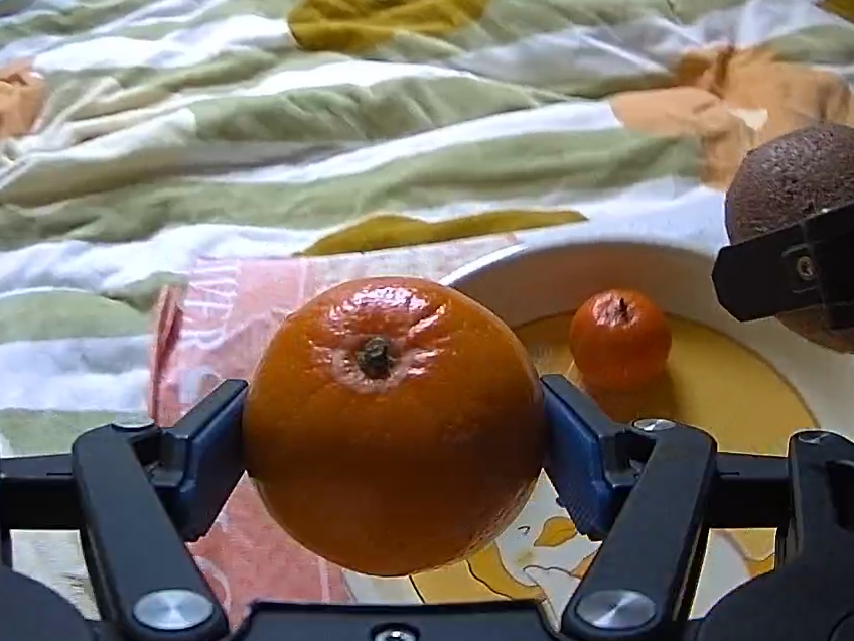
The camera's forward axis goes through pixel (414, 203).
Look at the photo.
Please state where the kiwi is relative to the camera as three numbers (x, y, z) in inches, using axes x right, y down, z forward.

(3.8, -0.5, 6.1)

